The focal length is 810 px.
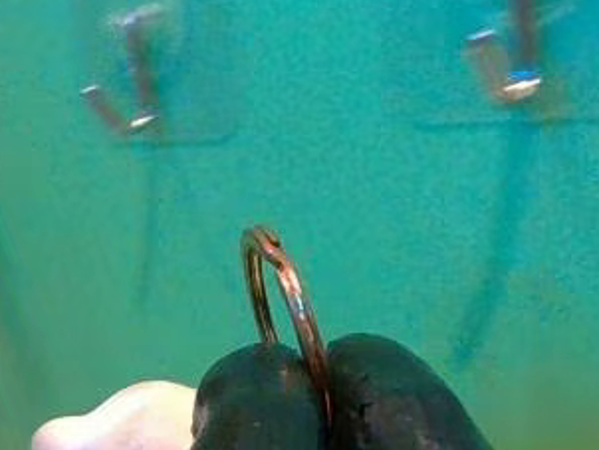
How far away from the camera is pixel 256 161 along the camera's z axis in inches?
6.80

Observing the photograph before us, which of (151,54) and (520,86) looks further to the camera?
(151,54)

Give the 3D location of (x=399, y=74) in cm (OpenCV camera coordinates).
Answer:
(1.8, -2.7, 14.7)

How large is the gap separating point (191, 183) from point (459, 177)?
6.7cm

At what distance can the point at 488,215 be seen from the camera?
14.2 centimetres

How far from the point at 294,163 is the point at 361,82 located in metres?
0.023

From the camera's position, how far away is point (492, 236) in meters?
0.142

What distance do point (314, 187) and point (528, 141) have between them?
4.6 cm

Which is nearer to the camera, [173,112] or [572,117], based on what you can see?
[572,117]

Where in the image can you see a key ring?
(280, 296)

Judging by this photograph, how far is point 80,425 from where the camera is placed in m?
0.125

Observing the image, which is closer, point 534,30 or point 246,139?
point 534,30

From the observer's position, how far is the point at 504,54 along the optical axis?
0.133 meters

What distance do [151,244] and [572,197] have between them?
0.105 metres

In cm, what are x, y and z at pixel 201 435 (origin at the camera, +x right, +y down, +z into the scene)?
(-0.9, 1.9, 7.2)

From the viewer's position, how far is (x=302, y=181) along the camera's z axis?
166 millimetres

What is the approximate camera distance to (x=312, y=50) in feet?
0.522

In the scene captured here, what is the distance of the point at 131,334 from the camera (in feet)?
0.698
